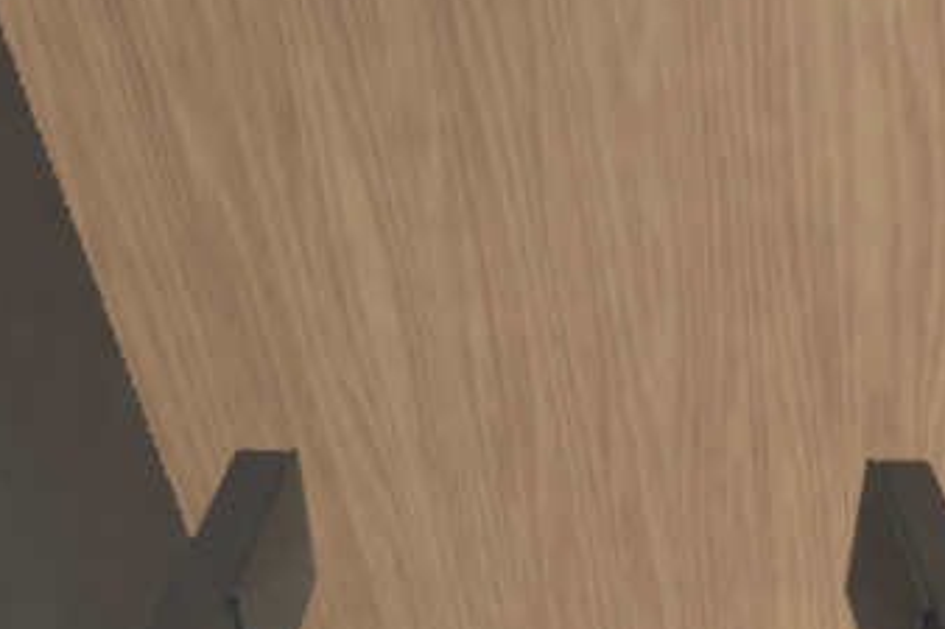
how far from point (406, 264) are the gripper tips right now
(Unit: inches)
13.6
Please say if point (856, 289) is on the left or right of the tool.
right
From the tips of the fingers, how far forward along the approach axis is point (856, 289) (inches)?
12.3
